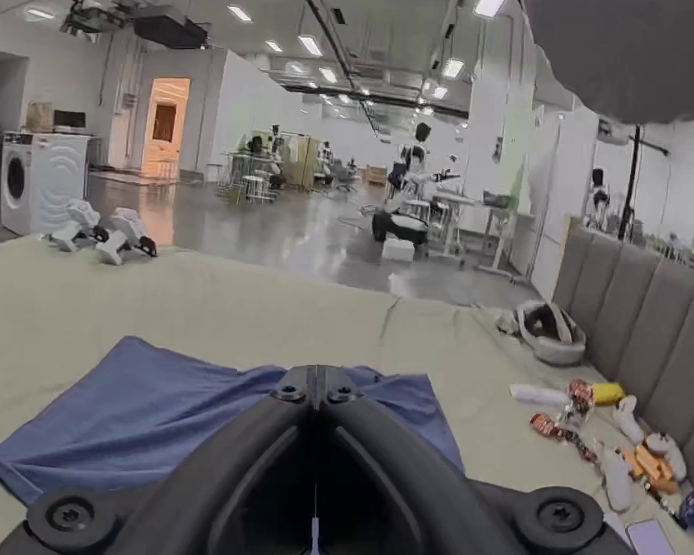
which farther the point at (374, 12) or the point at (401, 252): the point at (374, 12)
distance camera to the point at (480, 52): 5.42 m
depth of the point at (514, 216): 3.95 m
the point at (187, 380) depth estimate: 0.59 m
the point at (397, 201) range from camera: 4.39 m
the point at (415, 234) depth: 4.25 m
